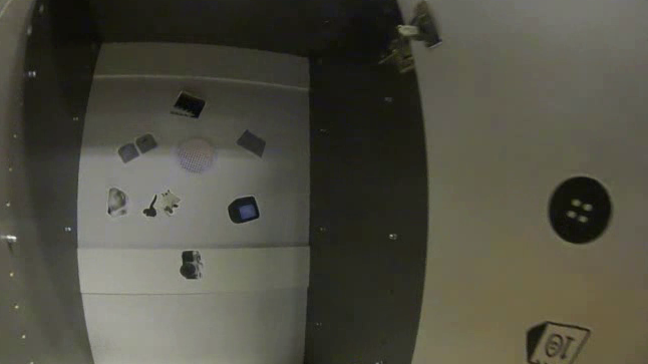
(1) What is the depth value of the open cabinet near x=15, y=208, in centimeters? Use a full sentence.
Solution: The distance between the lens and the open cabinet near x=15, y=208 is 17.3 cm.
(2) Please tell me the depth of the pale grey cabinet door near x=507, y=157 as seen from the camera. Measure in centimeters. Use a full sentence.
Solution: The depth of the pale grey cabinet door near x=507, y=157 is 19.6 cm.
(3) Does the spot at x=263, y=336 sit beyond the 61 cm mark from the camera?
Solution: No.
